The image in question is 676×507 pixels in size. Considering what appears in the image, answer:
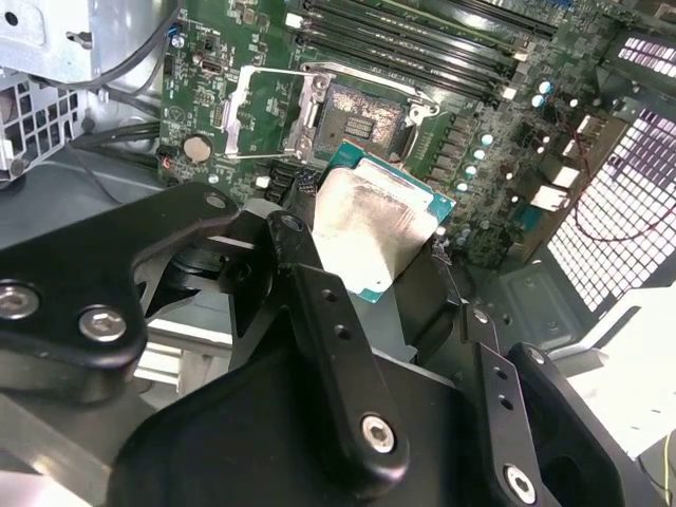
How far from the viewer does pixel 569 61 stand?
0.918 ft

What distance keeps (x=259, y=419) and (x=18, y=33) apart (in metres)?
0.241

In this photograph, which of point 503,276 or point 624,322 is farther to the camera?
point 503,276

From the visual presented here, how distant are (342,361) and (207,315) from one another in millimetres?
181

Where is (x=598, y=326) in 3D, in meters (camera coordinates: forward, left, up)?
(0.241, -0.152, -0.044)

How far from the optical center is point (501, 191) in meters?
0.337

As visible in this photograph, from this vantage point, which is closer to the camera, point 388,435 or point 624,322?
point 388,435

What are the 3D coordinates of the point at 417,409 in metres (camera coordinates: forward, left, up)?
(0.079, -0.016, -0.030)

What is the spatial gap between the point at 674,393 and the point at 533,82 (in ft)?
1.088

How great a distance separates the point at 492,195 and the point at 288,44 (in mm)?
194

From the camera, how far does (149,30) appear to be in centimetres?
28.6

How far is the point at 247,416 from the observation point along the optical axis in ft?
0.210

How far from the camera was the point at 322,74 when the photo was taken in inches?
11.15

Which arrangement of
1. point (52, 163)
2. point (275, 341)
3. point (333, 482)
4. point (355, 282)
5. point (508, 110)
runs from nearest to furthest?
point (333, 482) < point (275, 341) < point (355, 282) < point (508, 110) < point (52, 163)

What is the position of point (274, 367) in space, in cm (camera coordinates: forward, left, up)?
(7.4, 1.1, -2.0)

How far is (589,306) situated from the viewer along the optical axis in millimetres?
267

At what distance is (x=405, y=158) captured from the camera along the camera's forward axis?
31.8cm

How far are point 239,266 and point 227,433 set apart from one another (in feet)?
0.175

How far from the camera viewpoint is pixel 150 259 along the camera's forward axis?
0.080 metres

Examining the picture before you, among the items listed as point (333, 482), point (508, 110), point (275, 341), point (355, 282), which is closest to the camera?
point (333, 482)

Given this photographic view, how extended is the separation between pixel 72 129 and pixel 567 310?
37.7 centimetres

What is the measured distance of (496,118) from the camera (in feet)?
0.996

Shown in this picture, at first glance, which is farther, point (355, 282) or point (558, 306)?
point (558, 306)
